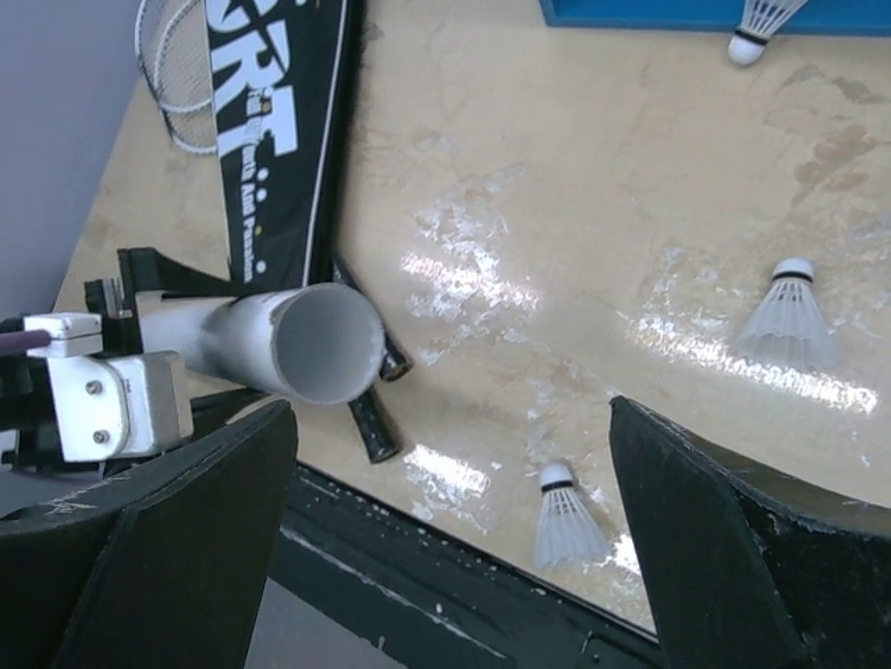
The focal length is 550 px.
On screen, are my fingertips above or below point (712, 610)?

above

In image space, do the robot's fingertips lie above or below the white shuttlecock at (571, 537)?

above

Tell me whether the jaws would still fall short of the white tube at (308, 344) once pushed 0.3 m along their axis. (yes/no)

no

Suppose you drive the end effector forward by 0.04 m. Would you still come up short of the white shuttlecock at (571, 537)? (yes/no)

yes

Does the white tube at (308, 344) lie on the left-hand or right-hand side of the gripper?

left

